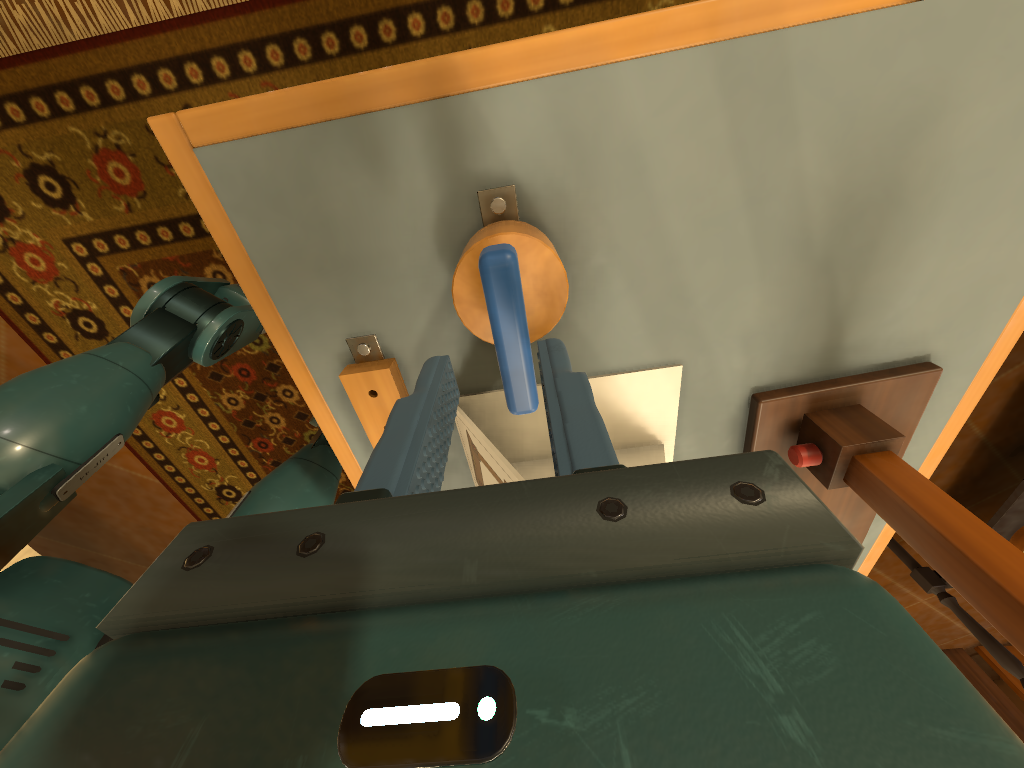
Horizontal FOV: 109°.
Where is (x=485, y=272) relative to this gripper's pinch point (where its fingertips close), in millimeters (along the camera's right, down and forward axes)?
(-4, -37, -9)

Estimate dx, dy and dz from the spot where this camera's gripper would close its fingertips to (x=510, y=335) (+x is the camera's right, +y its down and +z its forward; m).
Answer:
(0.006, -0.014, 0.005)

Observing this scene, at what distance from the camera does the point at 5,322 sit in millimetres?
1066

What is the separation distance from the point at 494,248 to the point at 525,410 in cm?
7.6

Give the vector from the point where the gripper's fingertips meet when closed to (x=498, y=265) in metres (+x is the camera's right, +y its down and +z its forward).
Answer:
(0.001, -0.039, -0.011)

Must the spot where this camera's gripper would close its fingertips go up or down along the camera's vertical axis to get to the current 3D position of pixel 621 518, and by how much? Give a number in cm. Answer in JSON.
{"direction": "down", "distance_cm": 2.7}

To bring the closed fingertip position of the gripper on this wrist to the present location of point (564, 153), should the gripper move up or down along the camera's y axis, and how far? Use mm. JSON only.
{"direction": "up", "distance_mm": 131}

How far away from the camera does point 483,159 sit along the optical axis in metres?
0.220

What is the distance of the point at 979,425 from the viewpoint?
4.355ft

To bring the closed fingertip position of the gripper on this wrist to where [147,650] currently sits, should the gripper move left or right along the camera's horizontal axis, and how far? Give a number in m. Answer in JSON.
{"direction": "left", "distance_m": 0.044}

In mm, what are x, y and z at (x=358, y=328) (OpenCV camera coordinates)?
(-116, -42, 277)

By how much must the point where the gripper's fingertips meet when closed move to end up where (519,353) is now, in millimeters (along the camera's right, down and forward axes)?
(10, -7, 9)

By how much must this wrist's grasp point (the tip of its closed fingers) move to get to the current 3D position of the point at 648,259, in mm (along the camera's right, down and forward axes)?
(100, -79, 100)

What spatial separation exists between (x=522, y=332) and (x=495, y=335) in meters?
0.012

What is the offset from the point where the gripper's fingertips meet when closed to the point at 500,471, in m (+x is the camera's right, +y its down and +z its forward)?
(-0.002, 0.066, 0.098)

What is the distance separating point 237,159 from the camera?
21.8cm

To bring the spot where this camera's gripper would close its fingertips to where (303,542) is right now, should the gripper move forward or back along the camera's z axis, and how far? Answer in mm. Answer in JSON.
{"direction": "back", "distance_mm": 90}

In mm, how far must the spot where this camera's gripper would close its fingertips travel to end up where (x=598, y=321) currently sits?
149

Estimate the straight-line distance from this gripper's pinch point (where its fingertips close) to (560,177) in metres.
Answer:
0.145

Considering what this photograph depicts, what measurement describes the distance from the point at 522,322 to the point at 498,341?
1.3cm
